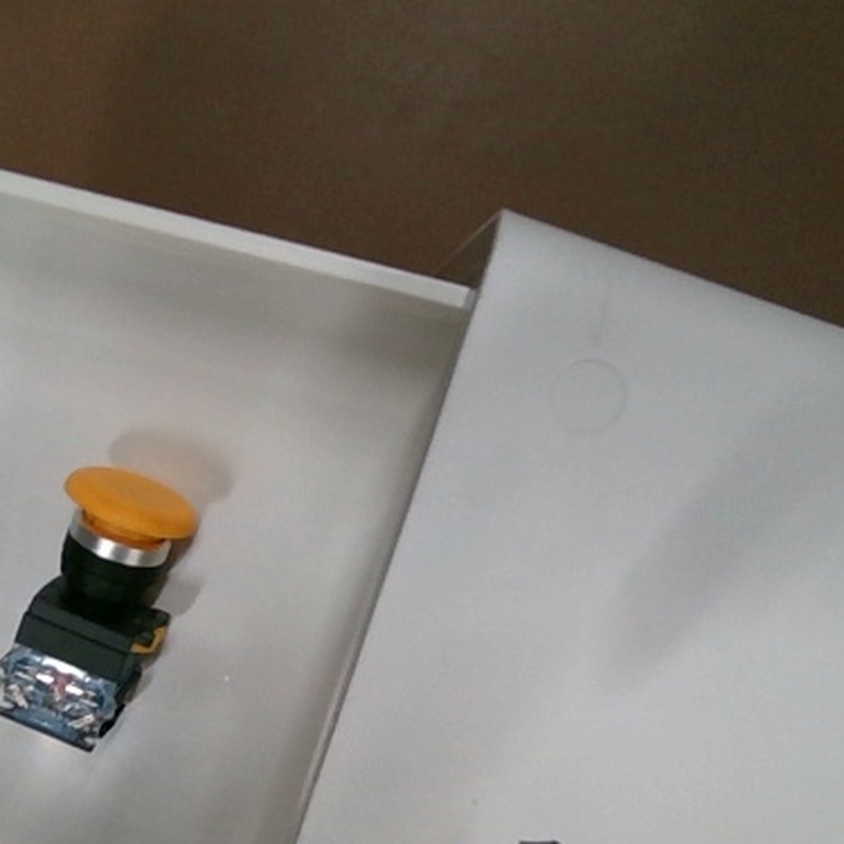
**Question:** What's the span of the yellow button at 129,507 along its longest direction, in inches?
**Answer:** 1.5 in.

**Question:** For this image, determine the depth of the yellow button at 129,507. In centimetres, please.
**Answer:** 24.5 cm.

